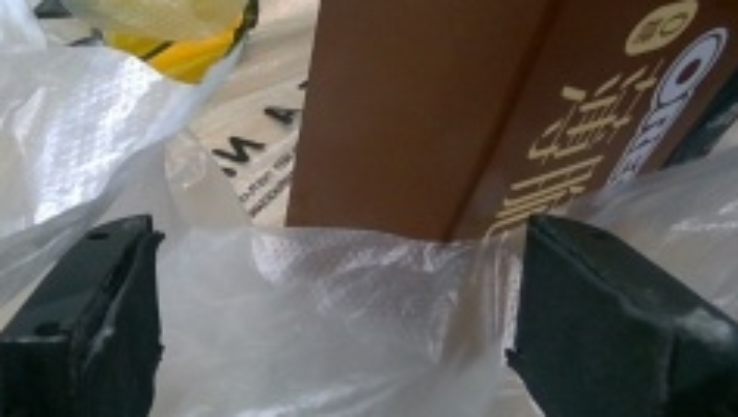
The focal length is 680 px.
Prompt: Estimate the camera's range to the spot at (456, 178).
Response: about 11.2cm

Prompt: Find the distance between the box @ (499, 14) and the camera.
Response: about 9.0cm

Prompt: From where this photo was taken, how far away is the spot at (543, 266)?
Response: about 9.4cm

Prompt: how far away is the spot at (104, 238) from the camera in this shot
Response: about 9.0cm

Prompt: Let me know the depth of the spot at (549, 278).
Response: about 9.2cm

